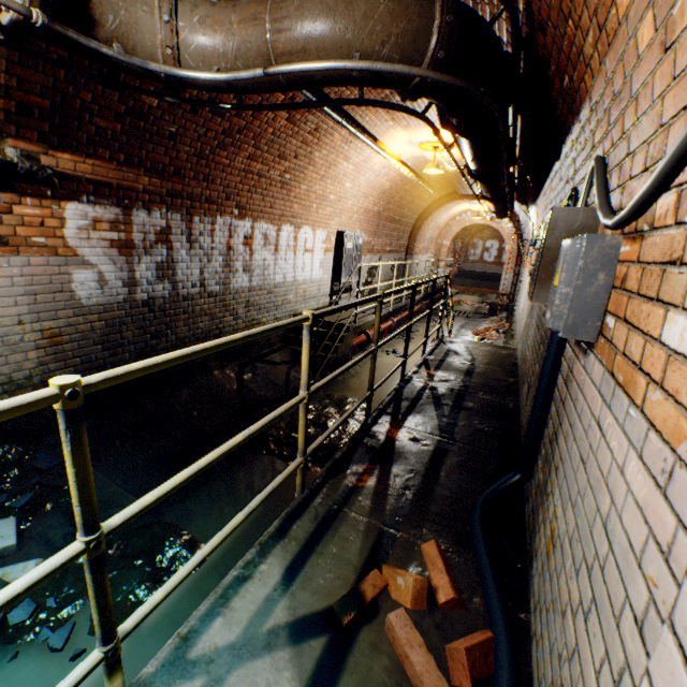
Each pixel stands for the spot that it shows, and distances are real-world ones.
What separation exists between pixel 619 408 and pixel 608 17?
149 centimetres

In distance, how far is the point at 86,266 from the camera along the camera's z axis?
12.3 ft

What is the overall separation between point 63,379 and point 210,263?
478cm

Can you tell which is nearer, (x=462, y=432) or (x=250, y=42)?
(x=250, y=42)

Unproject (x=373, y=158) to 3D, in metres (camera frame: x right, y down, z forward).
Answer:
(0.66, -4.13, 7.66)

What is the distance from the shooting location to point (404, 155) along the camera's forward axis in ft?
26.7

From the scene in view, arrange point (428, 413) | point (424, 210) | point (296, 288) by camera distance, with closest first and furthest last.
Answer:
point (428, 413) → point (296, 288) → point (424, 210)

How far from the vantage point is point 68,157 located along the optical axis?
3336mm

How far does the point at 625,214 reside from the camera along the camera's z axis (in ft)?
3.10

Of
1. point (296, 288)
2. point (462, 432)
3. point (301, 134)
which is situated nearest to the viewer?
point (462, 432)

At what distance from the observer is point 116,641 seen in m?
1.18

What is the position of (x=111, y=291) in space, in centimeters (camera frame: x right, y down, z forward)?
(-274, -61, 405)

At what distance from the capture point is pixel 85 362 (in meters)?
3.95

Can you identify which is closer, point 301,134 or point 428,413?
point 428,413

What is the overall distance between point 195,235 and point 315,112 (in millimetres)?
2641

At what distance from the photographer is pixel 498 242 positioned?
105 ft

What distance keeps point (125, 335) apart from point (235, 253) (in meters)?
2.21

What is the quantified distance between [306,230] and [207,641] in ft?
23.2

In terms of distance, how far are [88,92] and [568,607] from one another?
16.2 feet

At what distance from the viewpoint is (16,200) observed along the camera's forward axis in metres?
3.10

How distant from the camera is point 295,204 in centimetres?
680

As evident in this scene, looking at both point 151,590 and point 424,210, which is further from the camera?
point 424,210

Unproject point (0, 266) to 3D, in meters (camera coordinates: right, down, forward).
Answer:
(-3.12, -0.70, 3.12)
